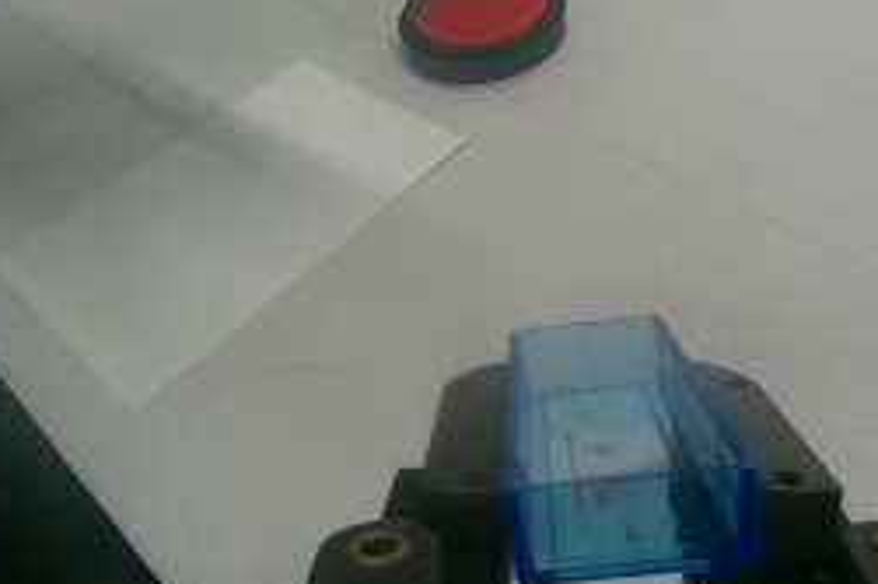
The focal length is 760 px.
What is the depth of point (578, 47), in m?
0.306
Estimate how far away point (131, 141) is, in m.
0.309
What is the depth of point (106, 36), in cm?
36.0
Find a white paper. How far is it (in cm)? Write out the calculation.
Pixel: (155, 271)
Opposite edges: (64, 336), (373, 96)
Apparent size = √((373 - 64)² + (336 - 96)²) = 391 px
Actual size ≈ 14.5 cm
Distance = focal length × actual size / apparent size = 760 × 14.5 / 391 = 28.2 cm
